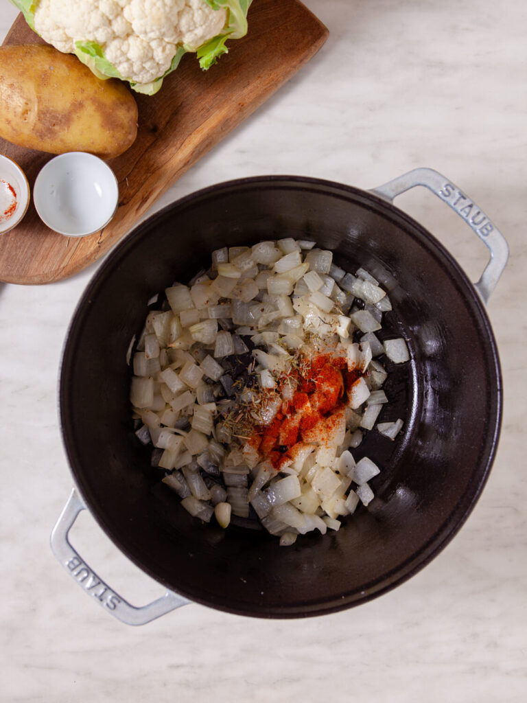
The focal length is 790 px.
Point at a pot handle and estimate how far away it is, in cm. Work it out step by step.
Position in the image: (98, 583)
Endpoints: (53, 528), (149, 620)
Size in the image = √((149 - 53)² + (620 - 528)²) = 133 px
True size ≈ 7.5 cm
Depth = focal length · true size / size in the image = 790 · 7.5 / 133 = 44.5 cm
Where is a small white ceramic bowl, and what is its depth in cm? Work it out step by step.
Position in the image: (76, 194)
Endpoints: (33, 202), (118, 185)
Size in the image = √((118 - 33)² + (202 - 185)²) = 87 px
True size ≈ 5.4 cm
Depth = focal length · true size / size in the image = 790 · 5.4 / 87 = 49.0 cm
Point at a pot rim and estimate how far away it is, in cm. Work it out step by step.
Position in the image: (458, 508)
Endpoints: (177, 202), (416, 572)
Size in the image = √((416 - 177)² + (572 - 202)²) = 440 px
True size ≈ 25.0 cm
Depth = focal length · true size / size in the image = 790 · 25.0 / 440 = 44.9 cm
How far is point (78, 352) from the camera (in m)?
0.454
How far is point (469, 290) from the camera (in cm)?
45.5
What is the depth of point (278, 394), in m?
0.516
